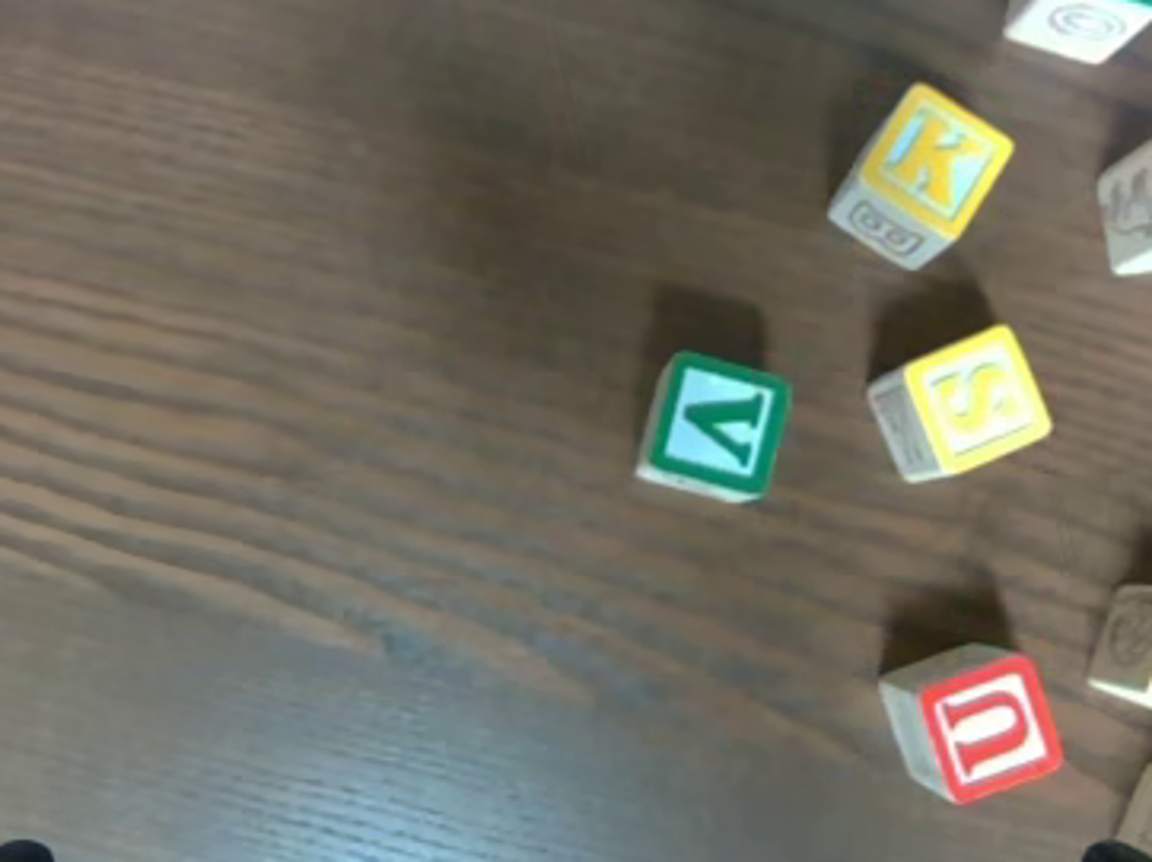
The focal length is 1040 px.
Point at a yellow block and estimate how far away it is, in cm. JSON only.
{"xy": [940, 154], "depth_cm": 25.8}
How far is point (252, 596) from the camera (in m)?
0.285
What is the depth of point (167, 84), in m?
0.287
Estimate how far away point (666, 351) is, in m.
0.287
